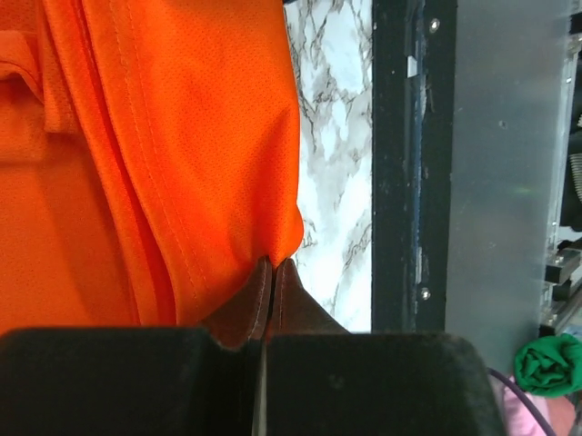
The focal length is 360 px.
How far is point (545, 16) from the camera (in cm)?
48.8
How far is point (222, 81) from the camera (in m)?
0.13
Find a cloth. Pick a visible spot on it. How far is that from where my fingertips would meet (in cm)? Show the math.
Where the fingertips would meet: pixel (278, 267), depth ~ 14.9 cm
Cloth: pixel (548, 363), depth ~ 55.1 cm
Forward = object depth - fingertip depth = 55.1 - 14.9 = 40.2 cm
Right of the fingertips ~ 40.6 cm
Down from the fingertips ~ 20.3 cm
Total distance = sqrt(forward**2 + right**2 + down**2) = sqrt(40.2**2 + 40.6**2 + 20.3**2) = 60.6 cm
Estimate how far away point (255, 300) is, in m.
0.10
